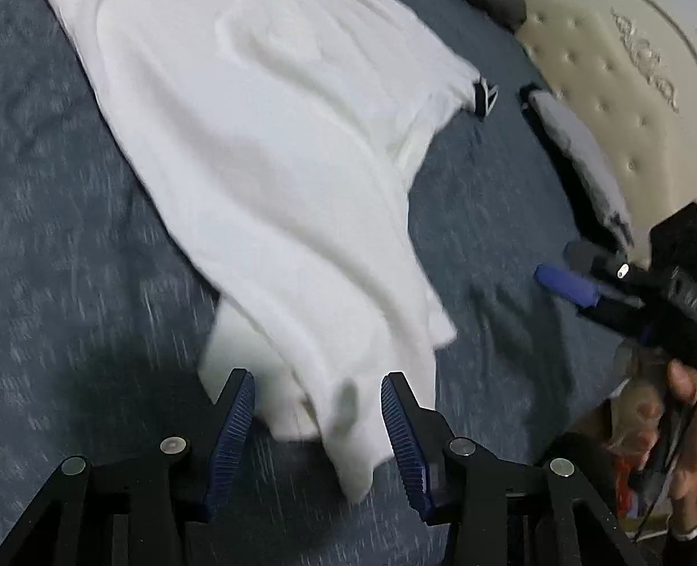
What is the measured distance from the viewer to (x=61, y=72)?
0.12 meters

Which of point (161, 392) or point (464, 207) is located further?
point (464, 207)

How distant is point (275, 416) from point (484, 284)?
21.8 centimetres

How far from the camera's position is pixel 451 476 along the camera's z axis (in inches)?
2.75

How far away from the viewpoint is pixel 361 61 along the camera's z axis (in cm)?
28.2

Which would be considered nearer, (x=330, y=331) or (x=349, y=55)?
(x=330, y=331)

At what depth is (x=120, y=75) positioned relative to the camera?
5.39 inches

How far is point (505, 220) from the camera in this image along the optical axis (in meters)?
0.37

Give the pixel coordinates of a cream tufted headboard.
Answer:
(616, 84)

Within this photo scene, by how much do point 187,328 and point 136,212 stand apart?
0.06m

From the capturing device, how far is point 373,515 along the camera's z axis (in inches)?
6.35

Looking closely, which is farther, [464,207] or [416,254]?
[464,207]

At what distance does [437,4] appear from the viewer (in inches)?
23.47

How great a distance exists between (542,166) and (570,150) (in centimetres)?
7.8

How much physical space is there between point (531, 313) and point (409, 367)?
0.23 metres

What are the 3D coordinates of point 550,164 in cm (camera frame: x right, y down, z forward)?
(41.2, -23.6, 59.4)

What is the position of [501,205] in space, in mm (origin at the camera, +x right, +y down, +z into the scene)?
(180, -90, 376)

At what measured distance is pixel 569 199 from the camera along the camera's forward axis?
588 millimetres
